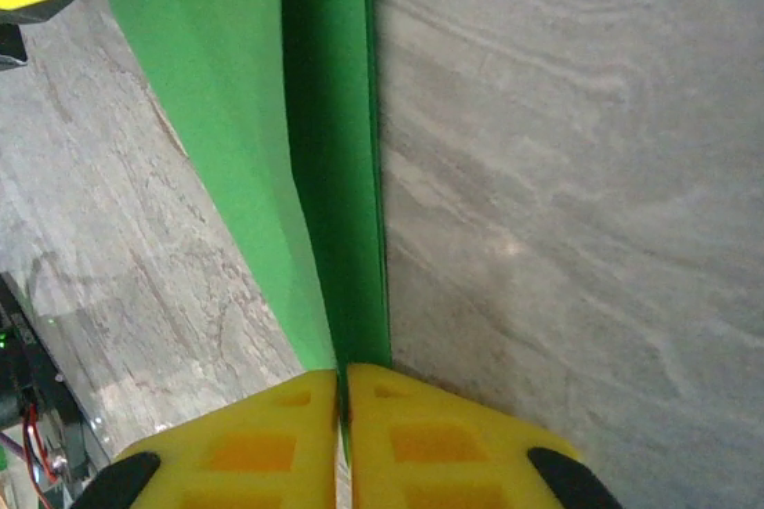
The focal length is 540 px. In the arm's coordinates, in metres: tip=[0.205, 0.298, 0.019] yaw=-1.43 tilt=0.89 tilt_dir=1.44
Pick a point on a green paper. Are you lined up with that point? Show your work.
Green paper: pixel (196, 0)
Going straight down, the gripper lands at: (367, 381)
Gap right in the image ≈ -0.046 m
Gap up in the image ≈ 0.068 m
Image right, in the arm's axes = (cos(yaw), sin(yaw)) = (cos(-1.43), sin(-1.43)) = (0.140, -0.990)
Image up, in the arm's axes = (-sin(yaw), cos(yaw)) = (0.990, 0.140)
Move = gap right · image right + gap up · image up = -0.046 · (0.140, -0.990) + 0.068 · (0.990, 0.140) = (0.061, 0.055) m
Goal = tip + move = (0.205, 0.298) + (0.061, 0.055) = (0.266, 0.353) m
Distance to move = √(0.061² + 0.055²) = 0.082 m
Lined up (within 0.02 m)? 0.082 ≥ 0.02, so no
